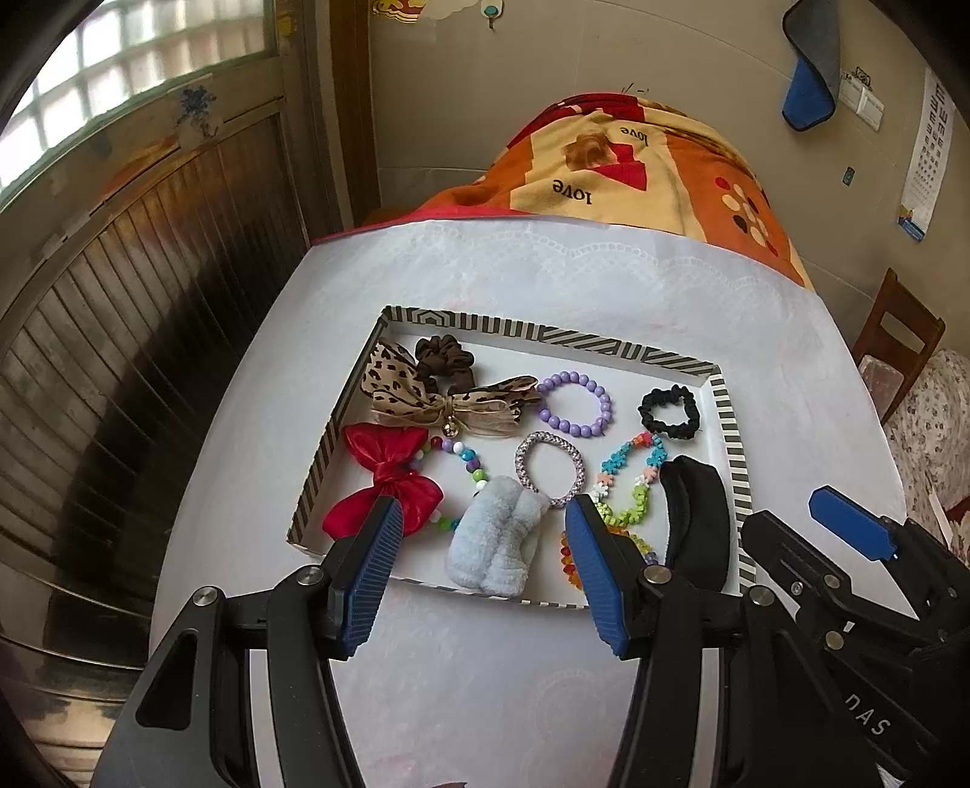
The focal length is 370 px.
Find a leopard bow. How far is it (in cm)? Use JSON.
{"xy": [399, 397], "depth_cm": 28.0}
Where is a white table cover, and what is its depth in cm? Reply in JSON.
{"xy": [483, 693], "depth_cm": 18.9}
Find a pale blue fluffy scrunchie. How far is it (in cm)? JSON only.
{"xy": [483, 559], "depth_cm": 19.7}
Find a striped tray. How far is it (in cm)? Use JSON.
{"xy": [399, 321], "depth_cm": 34.3}
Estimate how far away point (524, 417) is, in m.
0.310
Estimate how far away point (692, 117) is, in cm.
45.1
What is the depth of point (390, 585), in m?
0.228
